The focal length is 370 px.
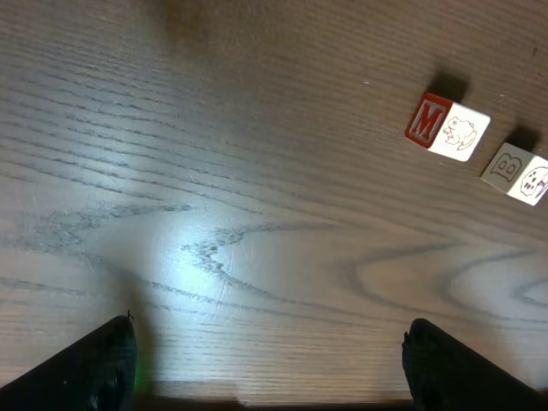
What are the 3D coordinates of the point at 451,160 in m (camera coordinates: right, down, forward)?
(0.126, -0.032, 0.263)

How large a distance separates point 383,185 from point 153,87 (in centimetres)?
16.1

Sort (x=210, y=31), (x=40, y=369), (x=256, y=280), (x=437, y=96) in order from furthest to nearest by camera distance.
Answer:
(x=256, y=280) → (x=437, y=96) → (x=210, y=31) → (x=40, y=369)

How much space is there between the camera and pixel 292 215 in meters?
0.254

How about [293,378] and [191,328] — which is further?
[293,378]

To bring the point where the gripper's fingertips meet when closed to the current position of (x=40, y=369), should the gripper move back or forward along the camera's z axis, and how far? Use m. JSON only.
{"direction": "back", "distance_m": 0.030}

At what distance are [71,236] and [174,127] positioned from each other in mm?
94

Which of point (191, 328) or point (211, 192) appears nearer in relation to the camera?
point (211, 192)

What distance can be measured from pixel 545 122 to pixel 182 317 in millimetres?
300

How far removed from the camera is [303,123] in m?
0.225

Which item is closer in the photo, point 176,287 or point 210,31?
point 210,31

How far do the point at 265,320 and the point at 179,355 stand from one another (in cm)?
7.3

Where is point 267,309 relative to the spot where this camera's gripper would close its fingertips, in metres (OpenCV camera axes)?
(-0.003, 0.047, 0.194)

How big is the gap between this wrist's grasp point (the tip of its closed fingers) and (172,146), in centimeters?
14.7

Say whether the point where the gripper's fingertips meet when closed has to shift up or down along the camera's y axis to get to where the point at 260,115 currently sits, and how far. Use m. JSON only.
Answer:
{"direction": "up", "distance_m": 0.086}

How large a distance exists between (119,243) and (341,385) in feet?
0.829

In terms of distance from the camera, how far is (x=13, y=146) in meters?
0.194

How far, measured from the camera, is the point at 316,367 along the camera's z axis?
33.4 cm

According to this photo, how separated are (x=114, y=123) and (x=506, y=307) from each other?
0.379 m

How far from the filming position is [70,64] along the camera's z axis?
0.183m

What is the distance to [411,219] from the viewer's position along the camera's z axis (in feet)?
0.919

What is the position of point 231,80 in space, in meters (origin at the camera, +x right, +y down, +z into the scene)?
(-0.024, -0.069, 0.204)

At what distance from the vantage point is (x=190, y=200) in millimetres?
231

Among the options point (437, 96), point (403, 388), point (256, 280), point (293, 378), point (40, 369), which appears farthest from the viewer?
point (403, 388)

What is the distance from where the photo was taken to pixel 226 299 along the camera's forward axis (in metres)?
0.275

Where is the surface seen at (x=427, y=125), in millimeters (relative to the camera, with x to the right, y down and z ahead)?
(93, -49, 224)

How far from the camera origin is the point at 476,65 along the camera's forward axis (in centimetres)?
23.4
